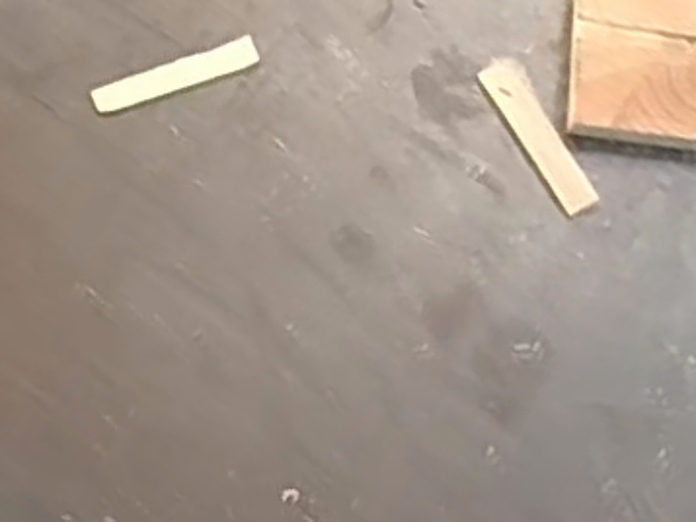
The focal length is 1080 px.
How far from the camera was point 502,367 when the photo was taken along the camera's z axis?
0.533 m

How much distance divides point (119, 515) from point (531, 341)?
0.700ft

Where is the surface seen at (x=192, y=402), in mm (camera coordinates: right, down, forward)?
(-75, 67, 506)

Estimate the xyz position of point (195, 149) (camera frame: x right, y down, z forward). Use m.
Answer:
(-0.079, -0.057, 0.548)

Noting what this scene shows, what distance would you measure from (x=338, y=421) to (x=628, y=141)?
8.33 inches

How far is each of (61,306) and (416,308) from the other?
0.570ft

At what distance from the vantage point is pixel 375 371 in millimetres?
526

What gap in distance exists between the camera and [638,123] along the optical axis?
0.573 m

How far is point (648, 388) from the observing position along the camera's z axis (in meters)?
0.537

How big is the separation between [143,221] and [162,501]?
0.137 m

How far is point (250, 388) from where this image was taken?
20.20 inches

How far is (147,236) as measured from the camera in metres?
0.527

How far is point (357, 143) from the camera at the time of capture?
1.845 ft

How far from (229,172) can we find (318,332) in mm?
94

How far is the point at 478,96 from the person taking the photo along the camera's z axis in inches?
22.70

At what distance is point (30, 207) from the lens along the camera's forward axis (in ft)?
1.730

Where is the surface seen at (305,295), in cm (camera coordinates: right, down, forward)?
(-2.3, 1.7, 53.3)
